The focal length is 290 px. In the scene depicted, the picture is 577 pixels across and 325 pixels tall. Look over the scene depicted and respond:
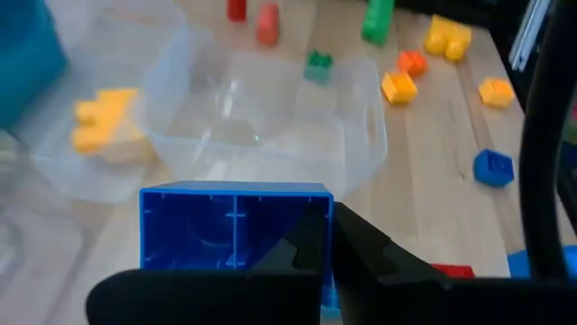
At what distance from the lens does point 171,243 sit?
110 mm

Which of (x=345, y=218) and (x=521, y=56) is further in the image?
(x=521, y=56)

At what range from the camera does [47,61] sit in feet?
0.979

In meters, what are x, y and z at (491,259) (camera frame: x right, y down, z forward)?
(0.197, 0.092, 0.284)

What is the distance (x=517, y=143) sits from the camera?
380 mm

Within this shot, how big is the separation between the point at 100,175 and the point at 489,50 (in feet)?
1.976

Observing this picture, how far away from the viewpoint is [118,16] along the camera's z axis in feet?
1.304

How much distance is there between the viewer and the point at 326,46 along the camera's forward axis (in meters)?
0.432

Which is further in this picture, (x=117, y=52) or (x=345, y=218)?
(x=117, y=52)

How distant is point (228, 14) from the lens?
1.414ft

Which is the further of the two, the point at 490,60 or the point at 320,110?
the point at 490,60

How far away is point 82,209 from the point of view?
0.825 ft

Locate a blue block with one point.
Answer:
[236, 225]

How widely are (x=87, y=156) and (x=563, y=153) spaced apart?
1.832 feet

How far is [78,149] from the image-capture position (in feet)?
0.839

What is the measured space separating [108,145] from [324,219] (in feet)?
0.787

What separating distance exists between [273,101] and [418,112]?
192 millimetres

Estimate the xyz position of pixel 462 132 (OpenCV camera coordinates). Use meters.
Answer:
(0.222, -0.043, 0.376)
